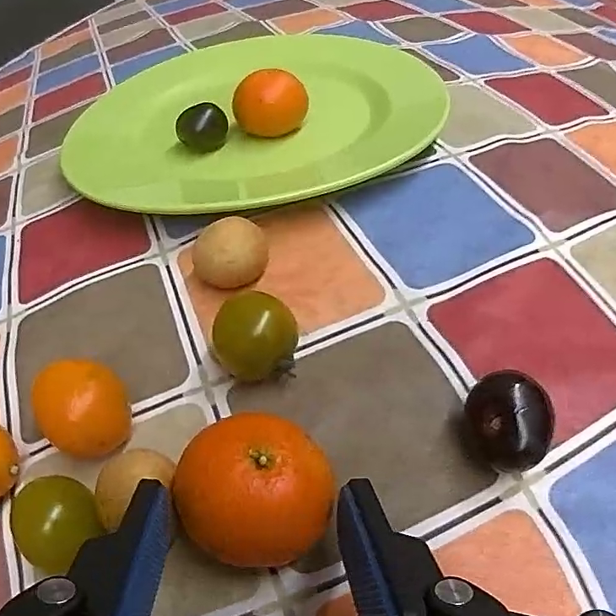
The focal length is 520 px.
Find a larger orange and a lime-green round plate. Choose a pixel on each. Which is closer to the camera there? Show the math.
Larger orange: at (252, 489), depth ≈ 11.5 cm
Lime-green round plate: at (379, 104), depth ≈ 26.1 cm
Comparison: 11.5 < 26.1
Answer: larger orange
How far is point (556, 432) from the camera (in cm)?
14.0
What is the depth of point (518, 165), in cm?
22.3
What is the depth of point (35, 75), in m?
0.456
